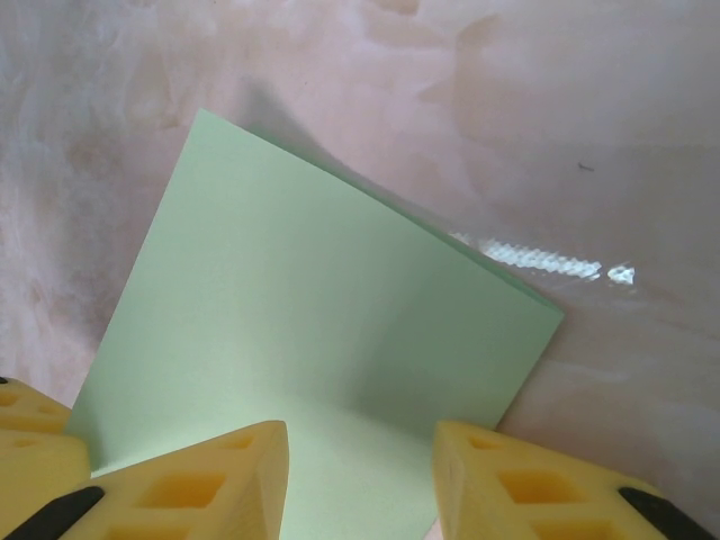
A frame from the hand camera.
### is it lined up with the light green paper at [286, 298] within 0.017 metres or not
No

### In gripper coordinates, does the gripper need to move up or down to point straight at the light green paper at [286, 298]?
Shift up.

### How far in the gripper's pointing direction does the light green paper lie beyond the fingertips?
That'd be 0.022 metres.

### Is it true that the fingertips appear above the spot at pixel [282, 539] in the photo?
Yes.

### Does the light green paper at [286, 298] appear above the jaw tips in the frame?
Yes.

